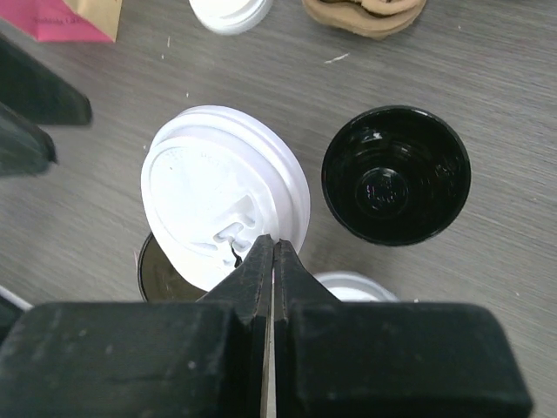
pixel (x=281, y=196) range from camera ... 134 millimeters
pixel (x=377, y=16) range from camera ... 268 millimeters
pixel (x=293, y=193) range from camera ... 138 millimeters
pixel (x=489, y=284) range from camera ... 288 millimeters
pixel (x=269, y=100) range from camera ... 343 millimeters
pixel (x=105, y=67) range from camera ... 388 millimeters
